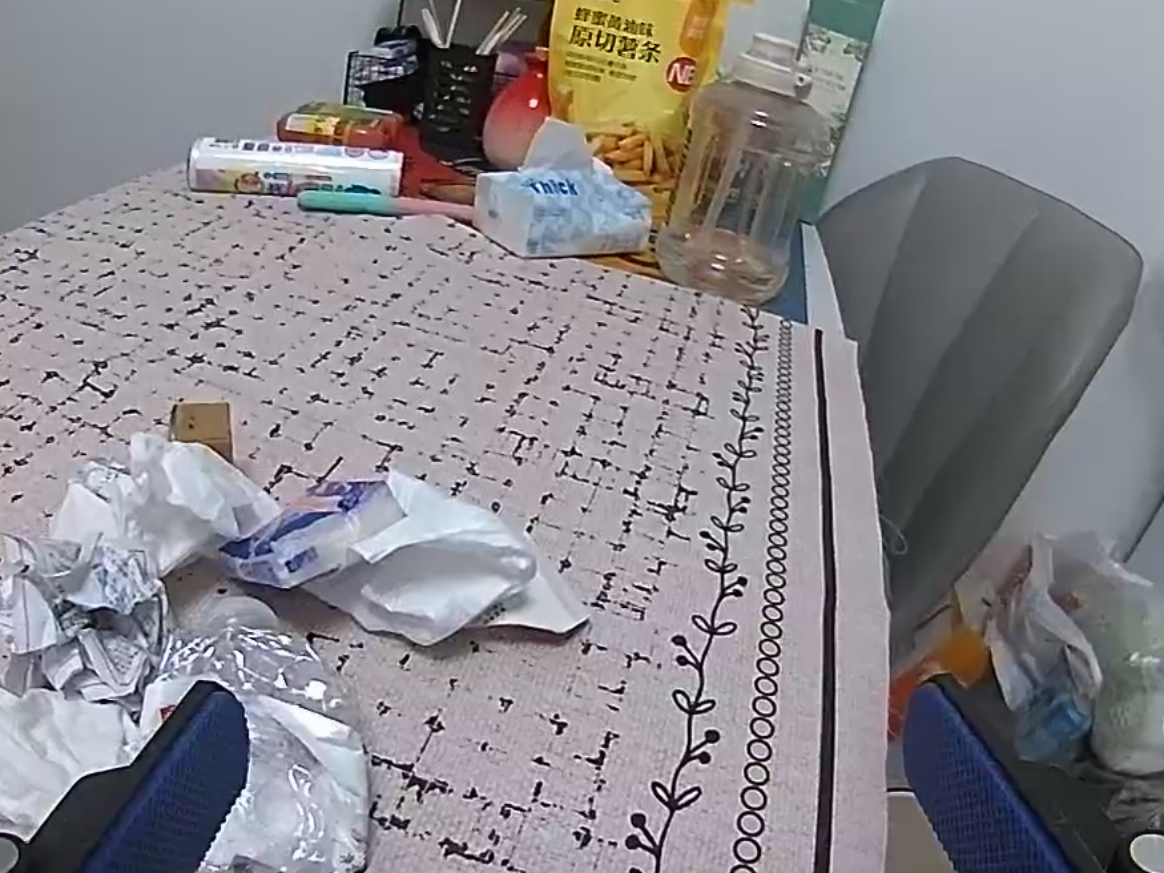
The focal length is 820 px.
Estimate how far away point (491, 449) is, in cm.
42.8
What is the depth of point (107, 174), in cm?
131.3
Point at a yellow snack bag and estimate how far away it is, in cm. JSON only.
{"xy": [640, 21], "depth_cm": 75.1}
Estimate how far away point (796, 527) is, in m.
0.43
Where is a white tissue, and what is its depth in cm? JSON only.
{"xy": [12, 748], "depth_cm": 18.4}
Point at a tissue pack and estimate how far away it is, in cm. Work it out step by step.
Position in the image: (544, 214)
Opposite edges: (561, 169), (565, 256)
Size in pixels = sqrt((565 - 561)^2 + (256 - 169)^2) = 87 px
Real size ≈ 7.5 cm
Distance = focal length * real size / size in pixels = 820 * 7.5 / 87 = 70.7 cm
